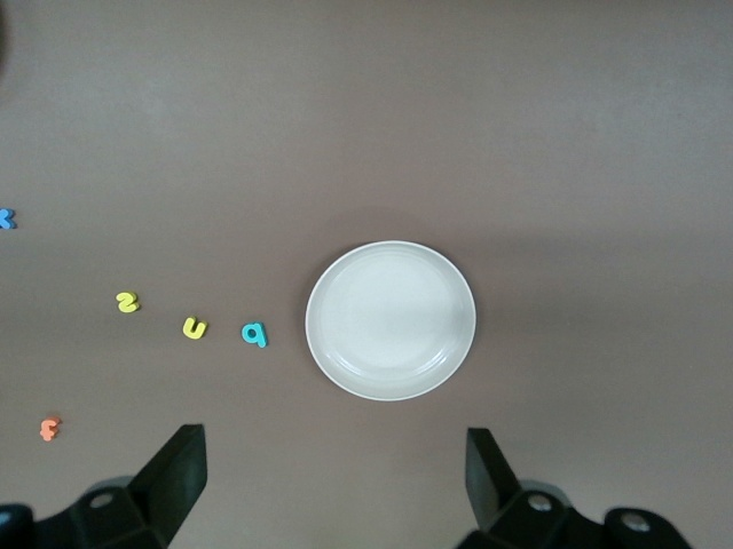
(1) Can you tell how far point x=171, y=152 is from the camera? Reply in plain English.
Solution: Approximately 483 mm.
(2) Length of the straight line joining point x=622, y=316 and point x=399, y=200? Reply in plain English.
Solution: That's roughly 314 mm.
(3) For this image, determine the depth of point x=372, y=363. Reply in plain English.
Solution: I'd estimate 549 mm.
